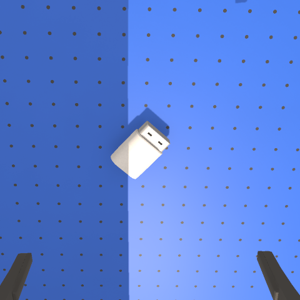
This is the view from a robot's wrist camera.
How far should the fingers shift up or down, in the wrist frame, to be in line with the plug at (140, 150)?
0.01 m up

Let me know the depth of the plug at (140, 150).
approximately 0.25 m

